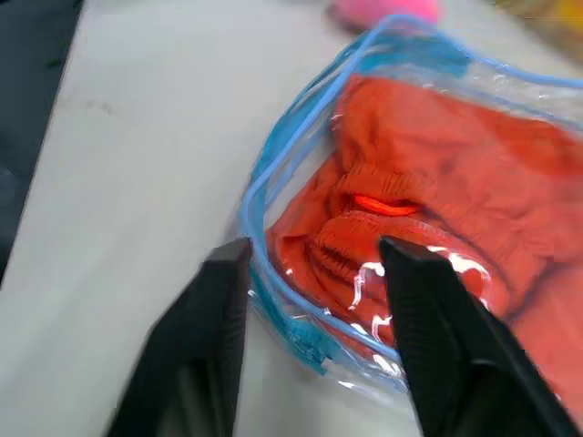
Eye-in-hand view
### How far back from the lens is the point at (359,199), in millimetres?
176

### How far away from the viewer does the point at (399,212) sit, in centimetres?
17.3

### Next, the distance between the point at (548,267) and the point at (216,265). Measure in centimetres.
17.0

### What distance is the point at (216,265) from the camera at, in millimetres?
77

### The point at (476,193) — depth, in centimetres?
18.5

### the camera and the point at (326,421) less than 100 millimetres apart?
no

